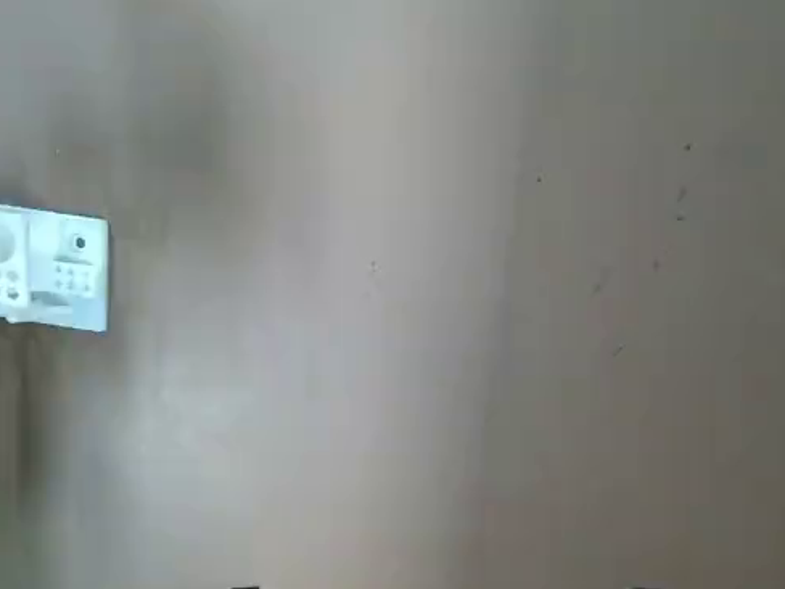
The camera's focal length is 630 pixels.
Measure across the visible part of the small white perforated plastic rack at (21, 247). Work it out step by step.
Real size ≈ 9.8 cm
Edges: (32, 321), (44, 211)
Size in pixels = √((44 − 32)² + (321 − 211)²) = 111 px
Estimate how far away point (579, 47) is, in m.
0.491
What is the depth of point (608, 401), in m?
0.549
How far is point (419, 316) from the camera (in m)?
0.544
